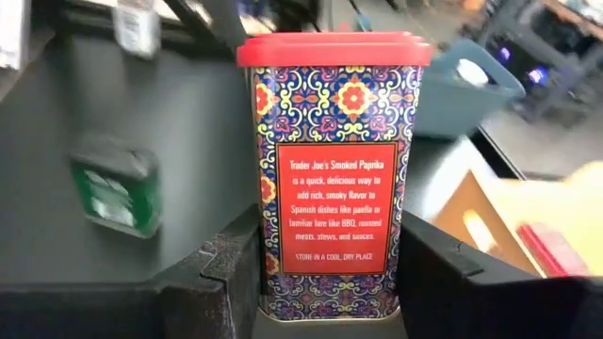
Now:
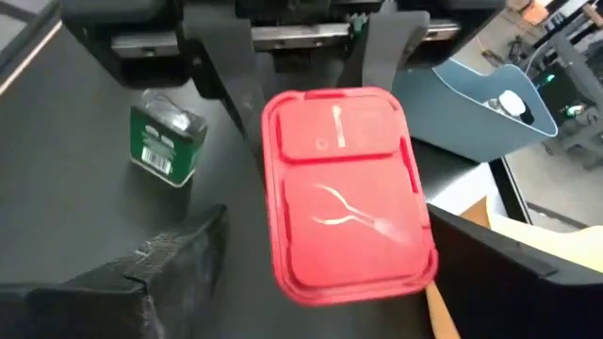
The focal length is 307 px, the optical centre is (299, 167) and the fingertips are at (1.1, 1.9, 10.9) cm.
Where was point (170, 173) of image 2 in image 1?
[133, 224]
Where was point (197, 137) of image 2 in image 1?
[147, 173]
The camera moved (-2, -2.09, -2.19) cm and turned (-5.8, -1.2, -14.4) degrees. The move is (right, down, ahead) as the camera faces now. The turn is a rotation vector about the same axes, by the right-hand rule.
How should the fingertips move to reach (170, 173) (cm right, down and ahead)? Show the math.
Match in image 1: (133, 224)
Lens distortion: small
Corrected for the turn = (133, 224) rotated by (5.8, 1.2, 14.4) degrees = (137, 151)
Disparity in x = 137 - 170 = -33 px
Pixels from centre = 137 - 299 = -162 px
Depth = (focal length · move right - pixels from centre · move ahead) / disparity = (307 · (-2) - (-162) · (-2.19)) / (-33) = (-614 - 354.78) / (-33) = -968.78 / (-33) = 29.4 cm
Right of the camera = (x - centre x) · depth / focal length = (170 - 299) · 29.4 / 307 = -12.4 cm
Down from the camera = (y - centre y) · depth / focal length = (173 - 167) · 29.4 / 307 = 0.6 cm
From the fingertips = (right, down, depth) - fingertips = (-12.4, 0.6, 29.4) - (1.1, 1.9, 10.9) = (-13.5, -1.3, 18.5) cm
If I closed now, would that point be between the fingertips? no
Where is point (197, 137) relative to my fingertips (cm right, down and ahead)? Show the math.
Match in image 1: (147, 173)
Lens distortion: small
Corrected for the turn = (147, 173) rotated by (5.8, 1.2, 14.4) degrees = (161, 105)
Disparity in x = 161 - 197 = -36 px
Pixels from centre = 161 - 299 = -138 px
Depth = (focal length · move right - pixels from centre · move ahead) / disparity = (307 · (-2) - (-138) · (-2.19)) / (-36) = (-614 - 302.22) / (-36) = -916.22 / (-36) = 25.5 cm
Right of the camera = (x - centre x) · depth / focal length = (197 - 299) · 25.5 / 307 = -8.5 cm
Down from the camera = (y - centre y) · depth / focal length = (137 - 167) · 25.5 / 307 = -2.5 cm
From the fingertips = (right, down, depth) - fingertips = (-8.5, -2.5, 25.5) - (1.1, 1.9, 10.9) = (-9.6, -4.4, 14.6) cm
If I closed now, would that point be between the fingertips? no
